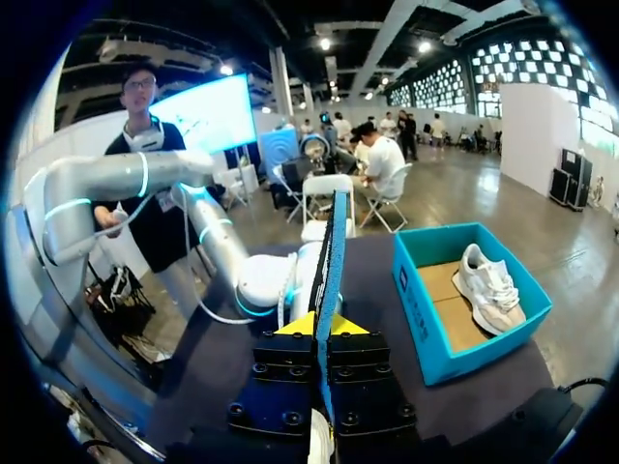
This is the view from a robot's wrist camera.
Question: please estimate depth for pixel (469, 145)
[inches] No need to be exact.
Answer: About 207 inches from the camera.

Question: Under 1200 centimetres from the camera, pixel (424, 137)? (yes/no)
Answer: Yes

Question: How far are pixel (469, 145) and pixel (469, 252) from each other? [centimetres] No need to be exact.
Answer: Estimated: 751 centimetres.

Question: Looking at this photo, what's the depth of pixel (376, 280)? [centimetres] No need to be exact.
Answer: Estimated at 58 centimetres.

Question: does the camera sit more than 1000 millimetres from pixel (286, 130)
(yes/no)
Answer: Yes

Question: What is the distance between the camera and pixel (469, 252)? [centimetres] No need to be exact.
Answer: Looks like 44 centimetres.

